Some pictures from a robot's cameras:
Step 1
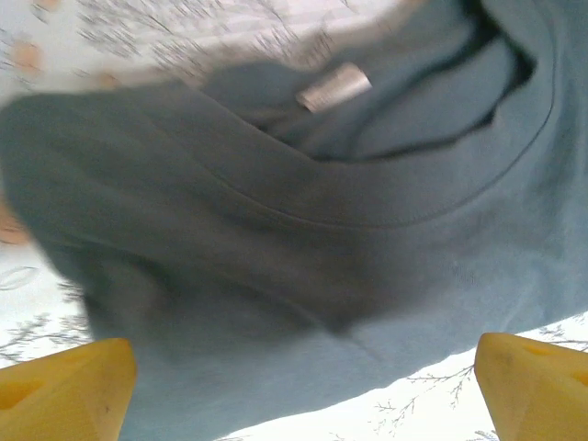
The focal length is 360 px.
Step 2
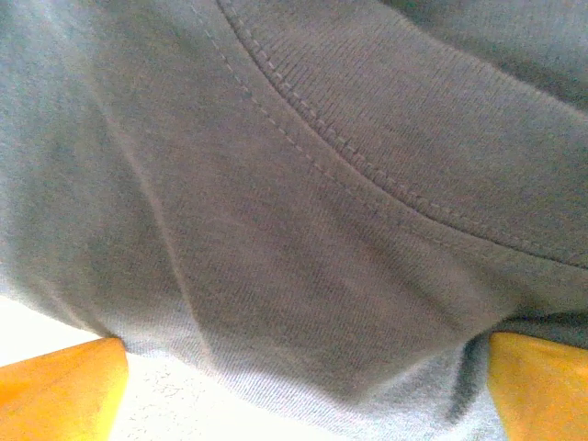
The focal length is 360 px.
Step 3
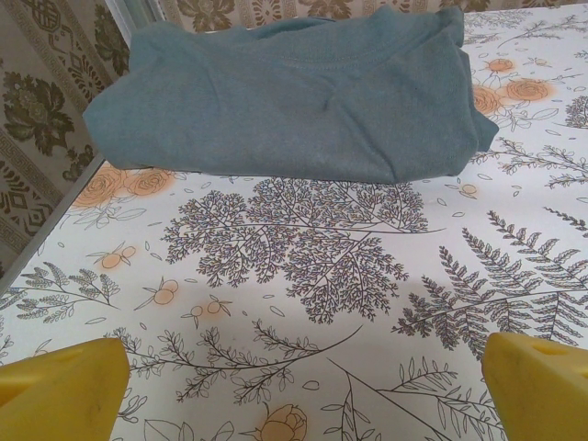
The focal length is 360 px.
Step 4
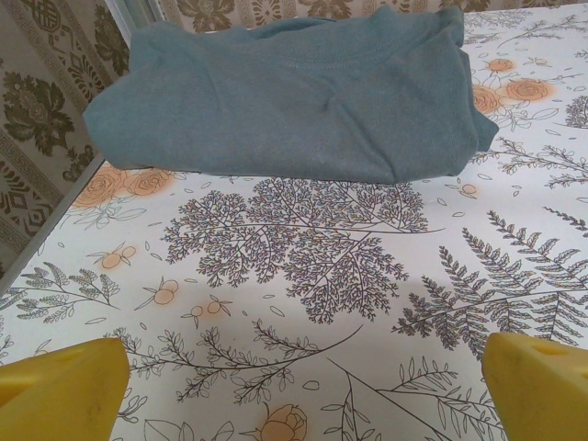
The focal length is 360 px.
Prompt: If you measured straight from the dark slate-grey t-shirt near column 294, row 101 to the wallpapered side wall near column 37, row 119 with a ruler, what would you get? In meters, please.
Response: 0.242m

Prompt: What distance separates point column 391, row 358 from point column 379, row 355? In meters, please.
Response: 0.005m

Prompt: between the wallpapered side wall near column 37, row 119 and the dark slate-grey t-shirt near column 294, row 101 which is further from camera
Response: the wallpapered side wall

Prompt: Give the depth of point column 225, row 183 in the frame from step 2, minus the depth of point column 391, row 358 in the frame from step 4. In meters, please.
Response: -0.059m

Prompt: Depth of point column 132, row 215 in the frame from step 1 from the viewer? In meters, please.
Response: 0.159m

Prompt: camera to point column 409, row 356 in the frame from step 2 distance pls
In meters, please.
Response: 0.090m

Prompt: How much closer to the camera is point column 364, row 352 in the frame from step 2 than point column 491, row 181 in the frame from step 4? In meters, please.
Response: 0.119m

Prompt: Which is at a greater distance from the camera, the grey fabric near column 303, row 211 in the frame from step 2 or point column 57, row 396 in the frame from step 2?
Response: the grey fabric near column 303, row 211 in the frame from step 2

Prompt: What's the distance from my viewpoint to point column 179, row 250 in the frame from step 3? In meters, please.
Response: 0.211m

